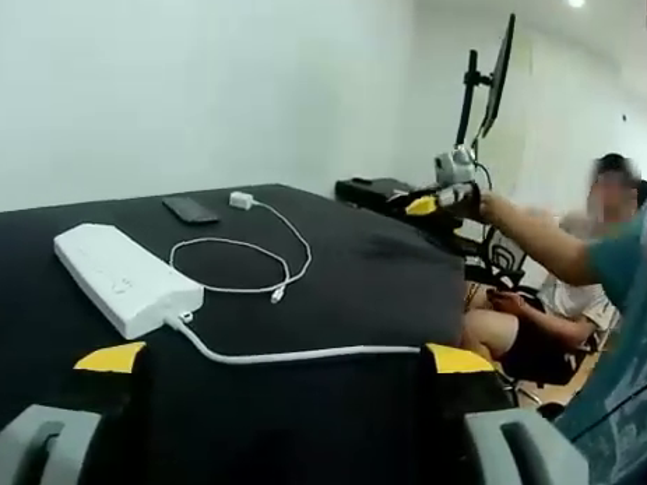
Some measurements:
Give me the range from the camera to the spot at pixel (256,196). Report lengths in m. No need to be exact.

0.82 m

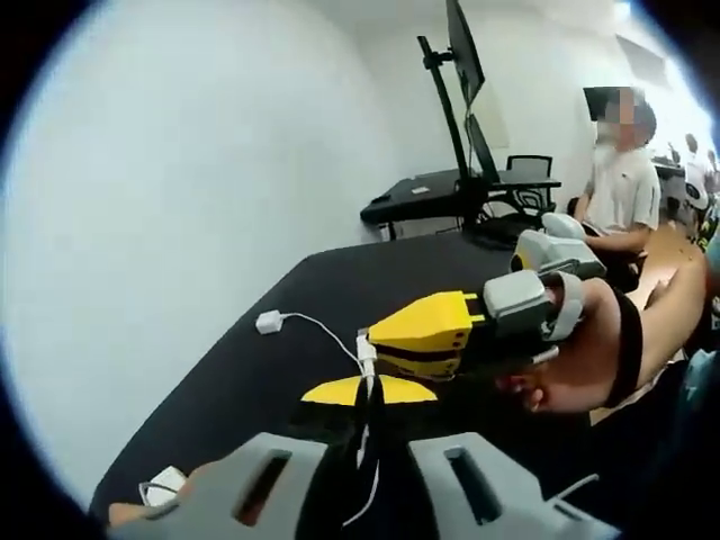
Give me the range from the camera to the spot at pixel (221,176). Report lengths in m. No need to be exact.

0.52 m

